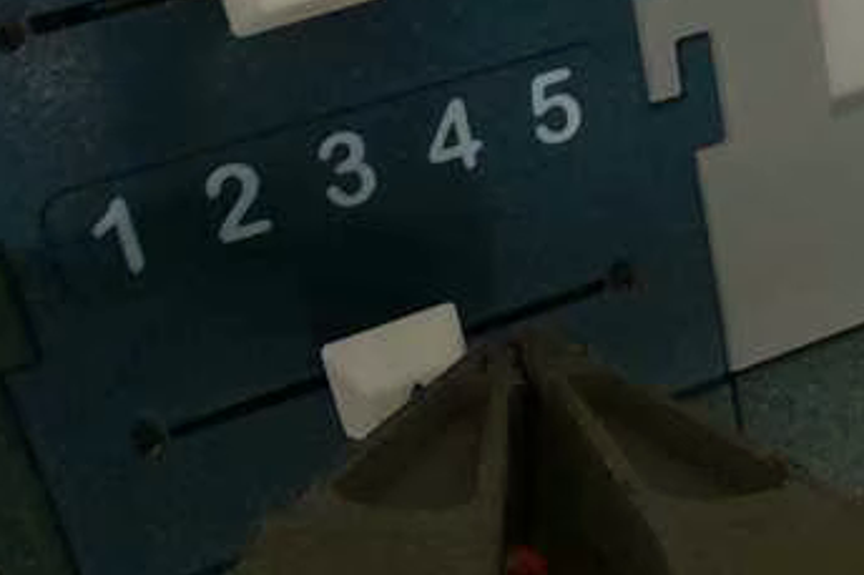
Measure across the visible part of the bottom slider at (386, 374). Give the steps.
Physical size ≈ 1.9 cm
Edges: (332, 394), (465, 347)
Size in pixels = √((465 − 332)² + (394 − 347)²) = 141 px
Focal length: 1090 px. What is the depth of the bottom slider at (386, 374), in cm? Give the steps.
Depth = focal length × physical size ÷ size in pixels = 1090 × 1.9 ÷ 141 = 14.7 cm
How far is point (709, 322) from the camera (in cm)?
16.6
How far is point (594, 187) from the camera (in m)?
0.15
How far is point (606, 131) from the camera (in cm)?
15.4
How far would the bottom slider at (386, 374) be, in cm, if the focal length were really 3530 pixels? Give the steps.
Depth = focal length × physical size ÷ size in pixels = 3530 × 1.9 ÷ 141 = 47.6 cm
